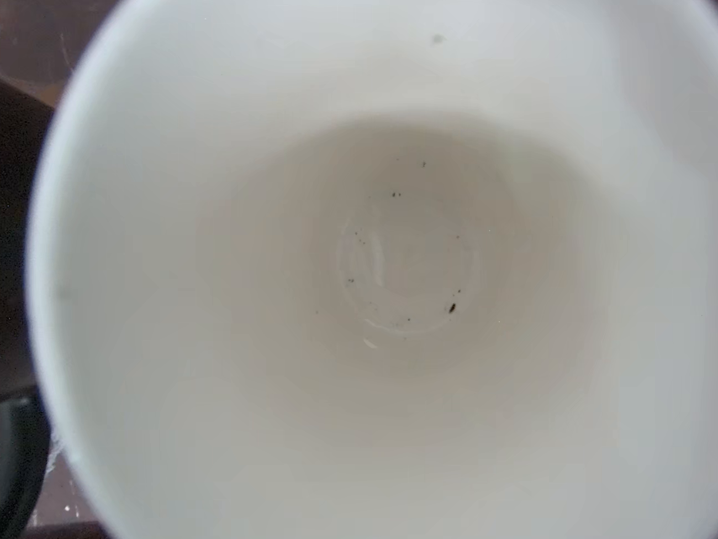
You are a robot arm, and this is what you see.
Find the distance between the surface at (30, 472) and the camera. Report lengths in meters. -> around 0.115 meters
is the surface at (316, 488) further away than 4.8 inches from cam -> no
